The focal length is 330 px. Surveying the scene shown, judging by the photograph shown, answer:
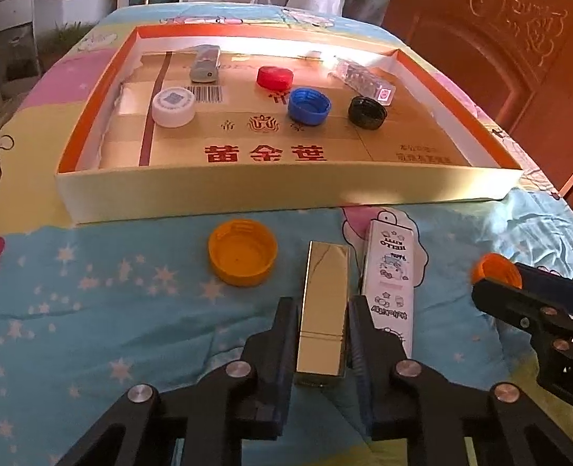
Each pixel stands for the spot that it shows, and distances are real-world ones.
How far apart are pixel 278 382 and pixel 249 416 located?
13mm

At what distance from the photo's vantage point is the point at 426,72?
0.950 ft

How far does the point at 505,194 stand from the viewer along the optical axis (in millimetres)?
212

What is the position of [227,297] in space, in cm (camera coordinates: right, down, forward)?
(-2.5, 2.7, 13.4)

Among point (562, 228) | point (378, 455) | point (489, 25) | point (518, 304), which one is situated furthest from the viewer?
point (489, 25)

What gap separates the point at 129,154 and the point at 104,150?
0.019m

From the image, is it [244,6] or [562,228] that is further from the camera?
[244,6]

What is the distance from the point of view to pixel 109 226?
14.4 centimetres

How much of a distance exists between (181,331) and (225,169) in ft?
0.231

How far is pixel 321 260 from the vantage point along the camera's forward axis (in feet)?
0.444

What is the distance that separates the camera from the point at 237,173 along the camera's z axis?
0.143 metres

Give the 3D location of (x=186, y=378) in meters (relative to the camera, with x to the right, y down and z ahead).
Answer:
(-0.039, 0.054, 0.110)

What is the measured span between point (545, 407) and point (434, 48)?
2.960 feet

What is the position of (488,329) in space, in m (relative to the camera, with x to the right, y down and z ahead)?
(0.105, 0.053, 0.142)

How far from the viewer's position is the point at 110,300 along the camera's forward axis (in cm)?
12.1

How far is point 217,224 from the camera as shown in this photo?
15.8cm

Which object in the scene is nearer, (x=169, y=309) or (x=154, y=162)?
(x=169, y=309)

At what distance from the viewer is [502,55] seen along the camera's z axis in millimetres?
519

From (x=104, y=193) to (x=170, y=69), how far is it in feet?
0.570

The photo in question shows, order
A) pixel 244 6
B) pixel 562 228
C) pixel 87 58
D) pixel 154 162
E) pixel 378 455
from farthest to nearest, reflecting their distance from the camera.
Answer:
1. pixel 244 6
2. pixel 87 58
3. pixel 562 228
4. pixel 154 162
5. pixel 378 455

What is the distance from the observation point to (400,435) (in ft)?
0.208

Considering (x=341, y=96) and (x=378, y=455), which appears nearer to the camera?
(x=378, y=455)

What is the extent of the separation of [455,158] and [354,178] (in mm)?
138
